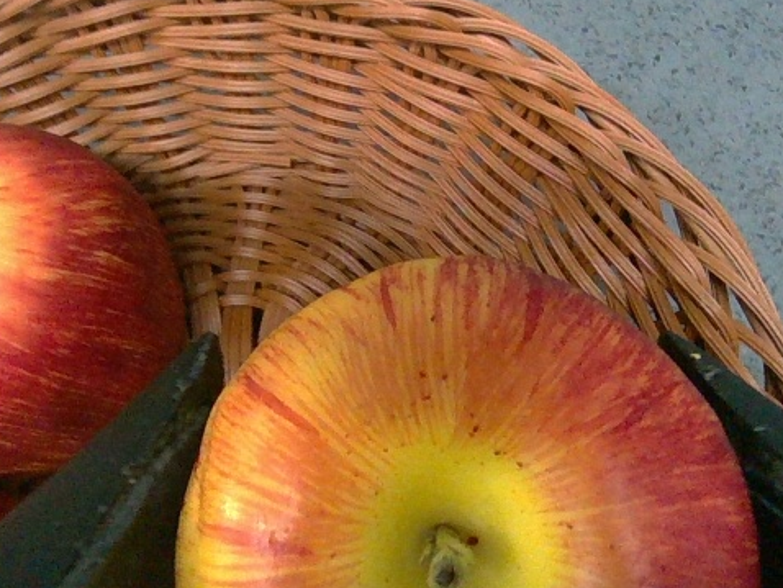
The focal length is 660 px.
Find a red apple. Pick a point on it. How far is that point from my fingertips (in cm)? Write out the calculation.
Where the fingertips would meet: at (425, 343), depth ≈ 10.2 cm
Red apple: at (500, 411), depth ≈ 6.7 cm
Forward = object depth − fingertip depth = 6.7 − 10.2 = -3.5 cm
Right of the fingertips ≈ 0.5 cm
Down from the fingertips ≈ 0.0 cm
Distance = √(forward² + right² + down²) = √((-3.5)² + 0.5² + 0.0²) = 3.5 cm
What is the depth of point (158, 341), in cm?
13.4
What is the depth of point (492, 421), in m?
0.067
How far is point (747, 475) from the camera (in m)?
0.075
